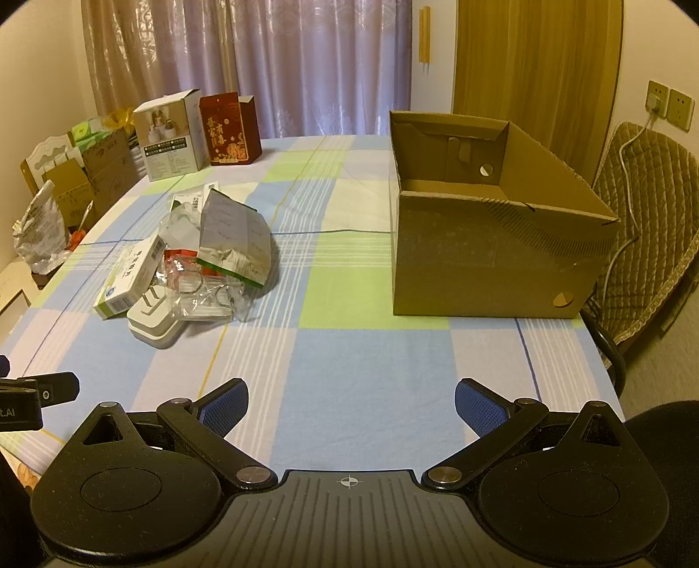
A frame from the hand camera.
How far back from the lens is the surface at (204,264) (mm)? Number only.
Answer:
302
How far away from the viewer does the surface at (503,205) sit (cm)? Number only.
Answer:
22
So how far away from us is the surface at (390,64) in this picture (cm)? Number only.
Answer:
122
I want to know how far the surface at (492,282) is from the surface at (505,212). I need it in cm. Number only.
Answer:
7
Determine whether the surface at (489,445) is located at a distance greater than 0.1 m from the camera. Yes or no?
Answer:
No
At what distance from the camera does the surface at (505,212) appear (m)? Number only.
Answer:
0.23
